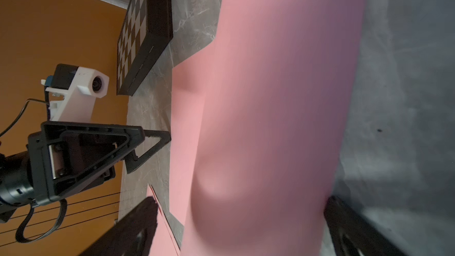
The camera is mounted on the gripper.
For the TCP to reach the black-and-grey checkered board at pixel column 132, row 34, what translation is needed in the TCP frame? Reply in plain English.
The black-and-grey checkered board is 0.224 m left, 0.054 m up and 0.311 m forward.

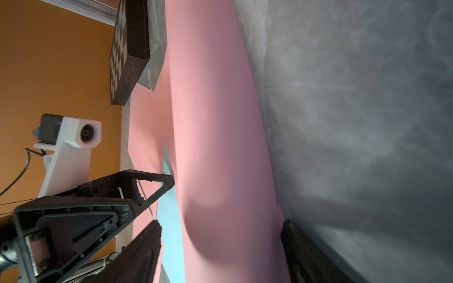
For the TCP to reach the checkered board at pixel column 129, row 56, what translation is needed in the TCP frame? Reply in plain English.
The checkered board at pixel column 129, row 56 is 0.177 m left, 0.083 m up and 0.270 m forward.

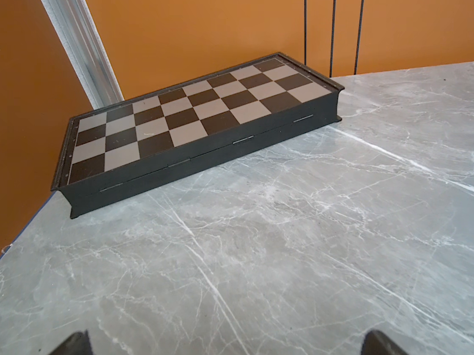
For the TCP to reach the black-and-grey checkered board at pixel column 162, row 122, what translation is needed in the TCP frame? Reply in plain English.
The black-and-grey checkered board is 0.076 m left, 0.001 m up and 0.260 m forward.

